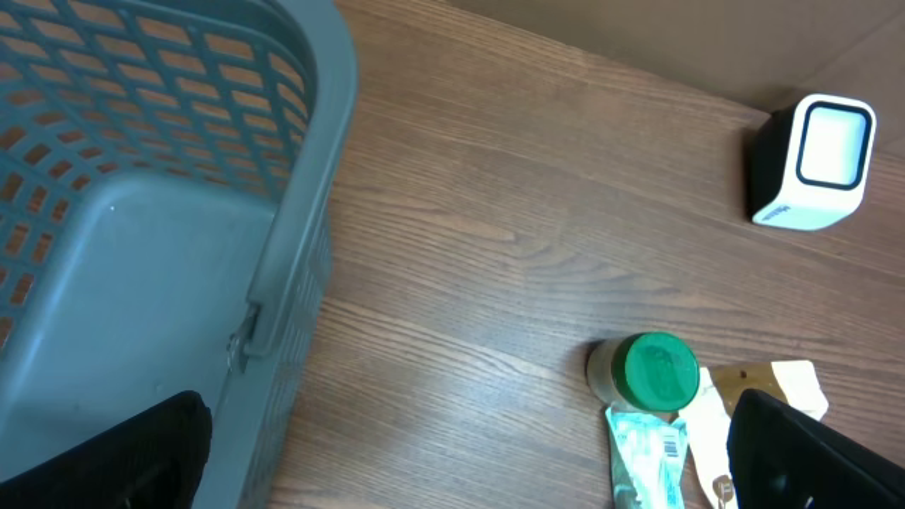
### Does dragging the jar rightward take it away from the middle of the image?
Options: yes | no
yes

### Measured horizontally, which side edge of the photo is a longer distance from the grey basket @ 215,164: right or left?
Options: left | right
right

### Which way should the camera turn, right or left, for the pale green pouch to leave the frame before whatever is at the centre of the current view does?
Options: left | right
left

